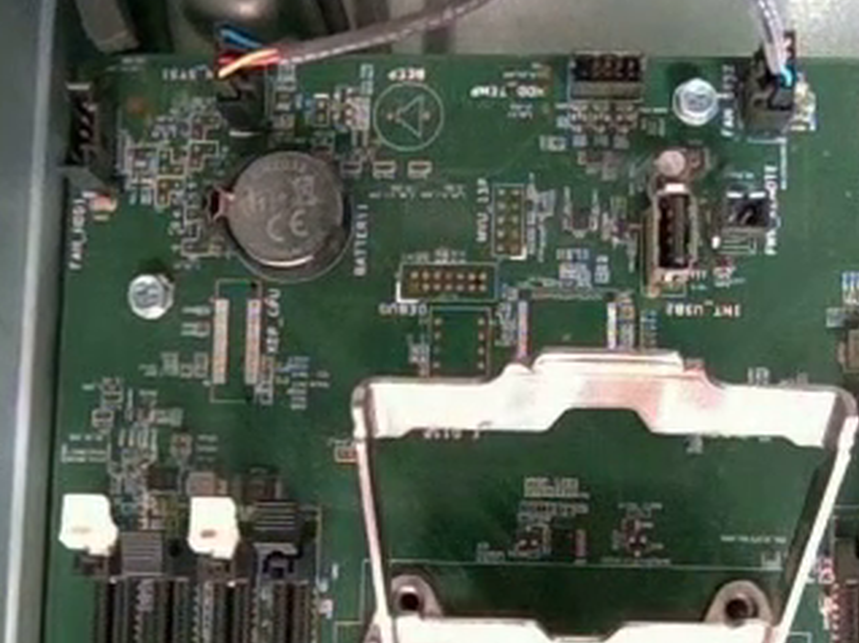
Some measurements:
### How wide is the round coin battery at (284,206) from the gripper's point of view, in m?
0.02 metres

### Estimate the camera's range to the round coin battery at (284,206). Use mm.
182 millimetres

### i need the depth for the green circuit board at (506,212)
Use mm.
186 millimetres

